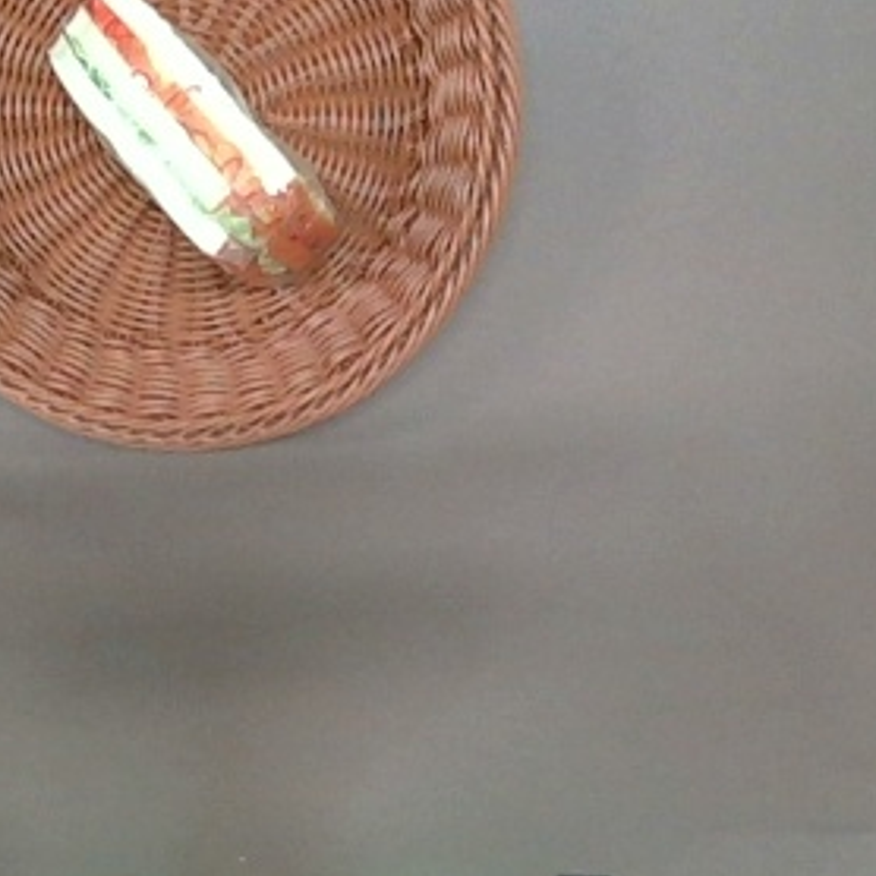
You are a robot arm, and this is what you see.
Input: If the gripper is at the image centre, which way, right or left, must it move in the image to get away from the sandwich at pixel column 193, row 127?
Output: right
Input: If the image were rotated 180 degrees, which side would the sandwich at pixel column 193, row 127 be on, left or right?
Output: right
